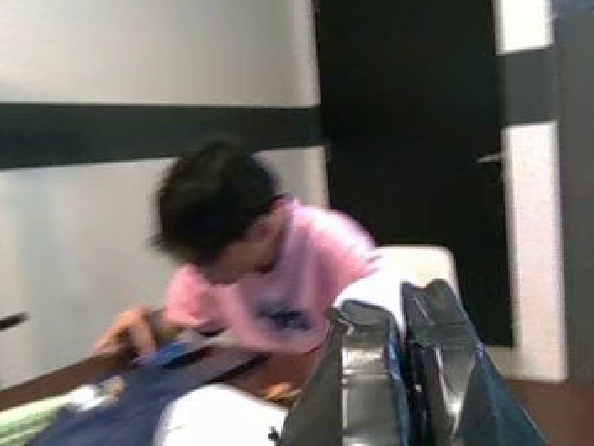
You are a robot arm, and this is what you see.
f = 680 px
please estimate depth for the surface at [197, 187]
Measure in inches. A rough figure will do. That's 40 in.
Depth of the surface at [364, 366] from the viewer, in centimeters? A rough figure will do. Close to 8 cm.
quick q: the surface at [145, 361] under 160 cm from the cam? yes
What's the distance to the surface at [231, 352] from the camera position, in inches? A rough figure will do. The depth is 42 in.
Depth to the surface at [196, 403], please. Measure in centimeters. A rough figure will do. Looks like 53 cm.
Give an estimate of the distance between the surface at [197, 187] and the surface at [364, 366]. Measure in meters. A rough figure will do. Roughly 0.95 m in a straight line.
